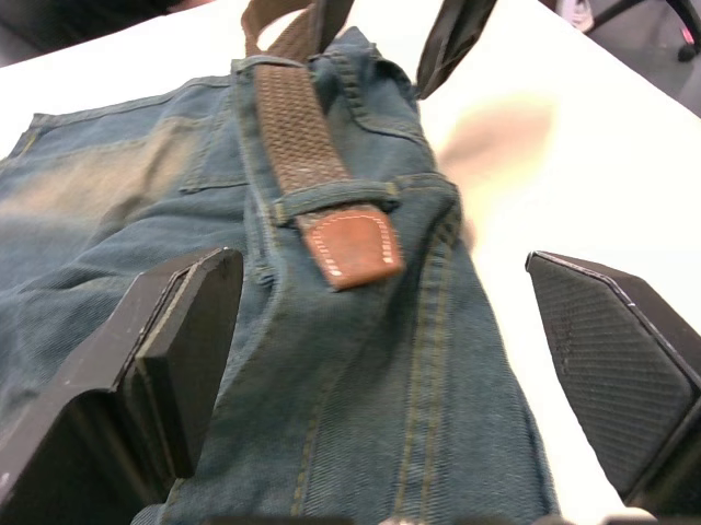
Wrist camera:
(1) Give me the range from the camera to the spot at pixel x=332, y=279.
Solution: ~15.8 cm
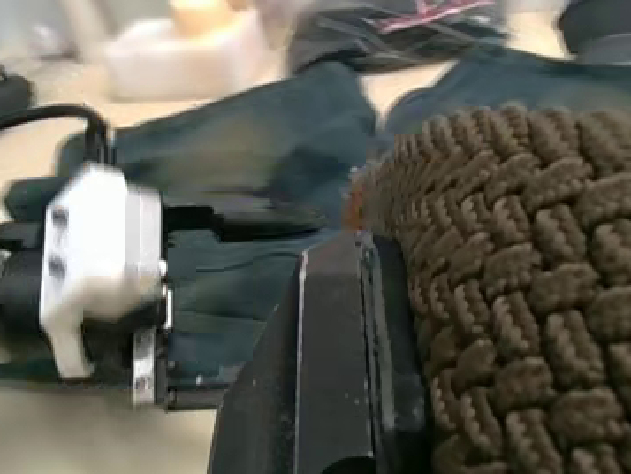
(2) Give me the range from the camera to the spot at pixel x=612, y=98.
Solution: ~52.6 cm
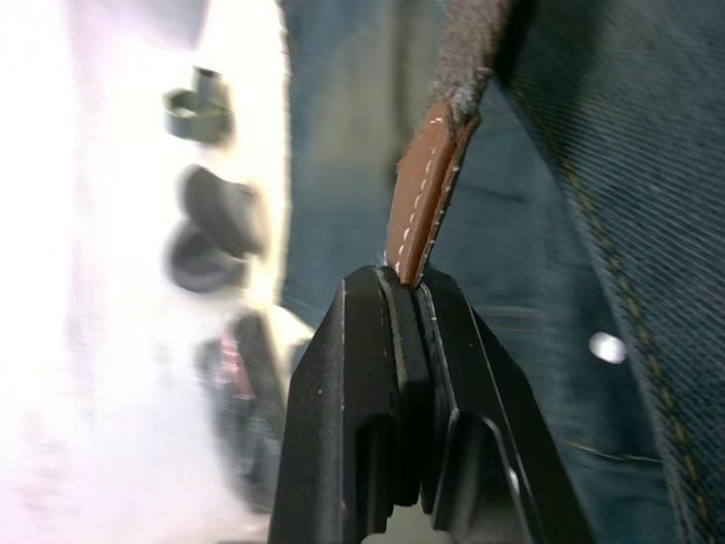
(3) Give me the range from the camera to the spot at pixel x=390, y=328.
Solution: ~7.0 cm
